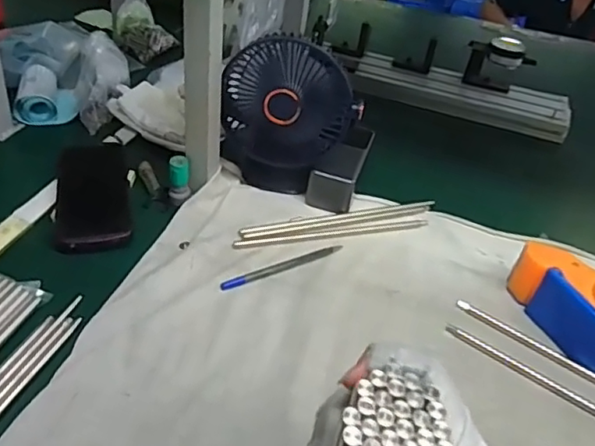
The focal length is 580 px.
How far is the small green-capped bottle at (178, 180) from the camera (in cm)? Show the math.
Opposite edges: (179, 154), (179, 204)
Actual size parallel to the image plane ≈ 5.6 cm
Apparent size = 204 - 154 = 50 px
Distance = focal length · actual size / apparent size = 580 · 5.6 / 50 = 65.0 cm
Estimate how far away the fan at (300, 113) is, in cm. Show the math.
Opposite edges: (292, 35), (292, 194)
Actual size parallel to the image plane ≈ 18.4 cm
Apparent size = 194 - 35 = 159 px
Distance = focal length · actual size / apparent size = 580 · 18.4 / 159 = 67.1 cm
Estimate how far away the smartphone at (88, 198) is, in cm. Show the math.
Opposite edges: (93, 145), (93, 251)
Actual size parallel to the image plane ≈ 12.1 cm
Apparent size = 251 - 145 = 106 px
Distance = focal length · actual size / apparent size = 580 · 12.1 / 106 = 66.2 cm
